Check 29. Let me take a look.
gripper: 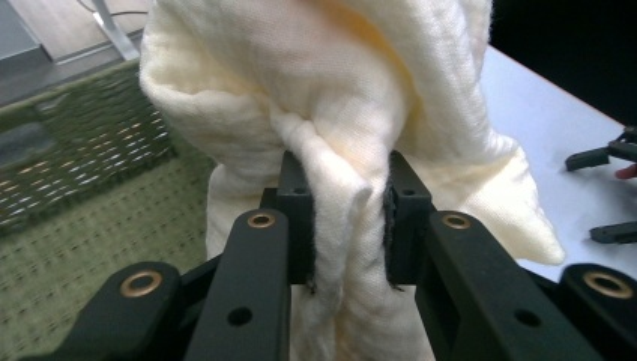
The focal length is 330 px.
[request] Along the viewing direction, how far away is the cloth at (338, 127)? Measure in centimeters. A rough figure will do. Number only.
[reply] 9
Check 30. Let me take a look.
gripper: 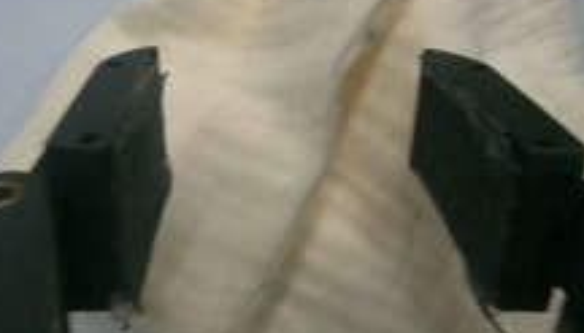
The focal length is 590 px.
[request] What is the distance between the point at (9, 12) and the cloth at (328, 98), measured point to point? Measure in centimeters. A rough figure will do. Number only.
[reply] 10
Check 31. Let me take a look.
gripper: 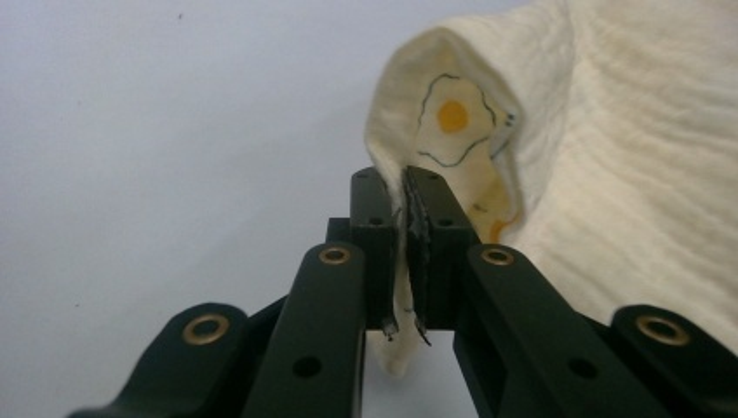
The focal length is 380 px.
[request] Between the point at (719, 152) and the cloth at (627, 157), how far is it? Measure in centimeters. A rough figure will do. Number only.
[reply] 4
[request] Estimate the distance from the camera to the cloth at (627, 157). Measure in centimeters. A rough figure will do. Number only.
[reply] 16
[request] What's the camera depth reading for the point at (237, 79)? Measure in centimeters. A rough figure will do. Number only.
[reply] 16
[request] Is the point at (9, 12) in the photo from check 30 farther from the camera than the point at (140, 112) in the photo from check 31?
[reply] yes
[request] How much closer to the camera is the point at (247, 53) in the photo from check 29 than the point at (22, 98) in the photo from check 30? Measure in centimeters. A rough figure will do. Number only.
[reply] 7
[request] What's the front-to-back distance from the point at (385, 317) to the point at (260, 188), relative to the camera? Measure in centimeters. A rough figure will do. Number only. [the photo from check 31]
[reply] 5
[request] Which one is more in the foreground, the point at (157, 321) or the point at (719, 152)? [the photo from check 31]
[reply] point at (157, 321)
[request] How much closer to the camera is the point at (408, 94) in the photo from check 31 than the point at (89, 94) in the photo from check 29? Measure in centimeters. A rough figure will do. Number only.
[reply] 16
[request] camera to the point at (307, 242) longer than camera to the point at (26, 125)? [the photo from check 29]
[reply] no
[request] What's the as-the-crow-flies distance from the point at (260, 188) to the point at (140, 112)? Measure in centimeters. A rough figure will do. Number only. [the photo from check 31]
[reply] 6
